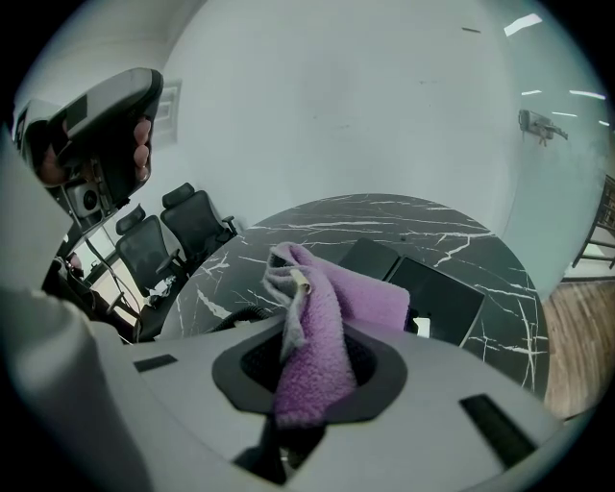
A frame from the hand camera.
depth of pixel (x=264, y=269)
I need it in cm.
30.6
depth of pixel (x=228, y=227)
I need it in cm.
135.8
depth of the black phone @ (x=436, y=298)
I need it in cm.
7.7
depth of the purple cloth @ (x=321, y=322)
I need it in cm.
7.7
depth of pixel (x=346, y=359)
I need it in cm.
6.4
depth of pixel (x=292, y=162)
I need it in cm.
75.5
